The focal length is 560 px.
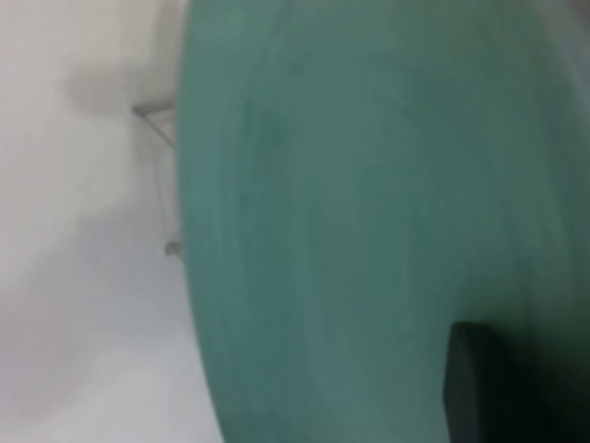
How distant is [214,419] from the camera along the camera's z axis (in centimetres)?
39.1

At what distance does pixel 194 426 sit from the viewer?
38.6cm

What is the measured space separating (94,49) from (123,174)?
0.232 ft

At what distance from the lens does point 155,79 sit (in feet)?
1.07

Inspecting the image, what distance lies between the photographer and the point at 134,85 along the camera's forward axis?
32.4cm

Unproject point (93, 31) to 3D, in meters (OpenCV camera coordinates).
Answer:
(-0.108, -0.107, 0.311)

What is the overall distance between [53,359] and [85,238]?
7.7cm

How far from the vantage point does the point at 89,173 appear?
32.5cm

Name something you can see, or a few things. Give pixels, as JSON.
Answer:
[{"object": "green plate", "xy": [369, 203]}]

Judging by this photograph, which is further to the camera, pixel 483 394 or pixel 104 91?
pixel 104 91

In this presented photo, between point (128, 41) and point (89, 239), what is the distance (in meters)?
0.12

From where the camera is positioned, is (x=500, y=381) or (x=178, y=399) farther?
(x=178, y=399)

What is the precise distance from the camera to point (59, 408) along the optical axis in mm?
349

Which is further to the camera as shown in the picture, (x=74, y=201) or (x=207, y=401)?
(x=207, y=401)

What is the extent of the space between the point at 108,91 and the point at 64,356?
16.0cm

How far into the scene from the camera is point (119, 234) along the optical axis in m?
0.34

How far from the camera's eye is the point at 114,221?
336 millimetres

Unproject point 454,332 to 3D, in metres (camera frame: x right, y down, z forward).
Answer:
(0.036, 0.023, 0.123)
